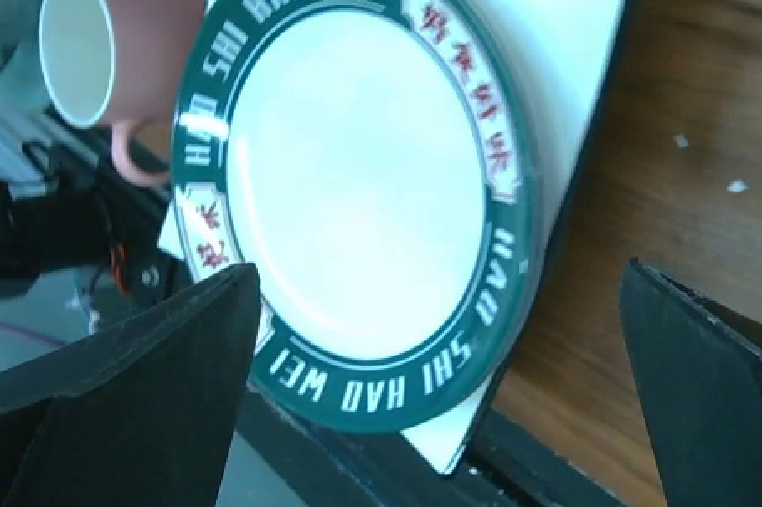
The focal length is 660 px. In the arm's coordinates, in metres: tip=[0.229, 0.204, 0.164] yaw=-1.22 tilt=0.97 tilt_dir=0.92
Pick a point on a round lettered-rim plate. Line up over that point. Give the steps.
Round lettered-rim plate: at (354, 149)
Spot straight below the gripper: (667, 202)
Offset right in the image ≈ -0.107 m
Offset up in the image ≈ 0.021 m
Image right, in the arm's axes = (cos(yaw), sin(yaw)) = (cos(-1.22), sin(-1.22)) = (0.344, -0.939)
Image up, in the arm's axes = (-sin(yaw), cos(yaw)) = (0.939, 0.344)
Move = offset right * image right + offset up * image up = -0.107 * (0.344, -0.939) + 0.021 * (0.939, 0.344) = (-0.017, 0.108) m
Goal = tip + move = (0.229, 0.204) + (-0.017, 0.108) = (0.212, 0.312) m
Length of the move = sqrt((-0.017)^2 + 0.108^2) = 0.109 m
Lined up to begin with (within 0.02 m)? 0.109 >= 0.02, so no
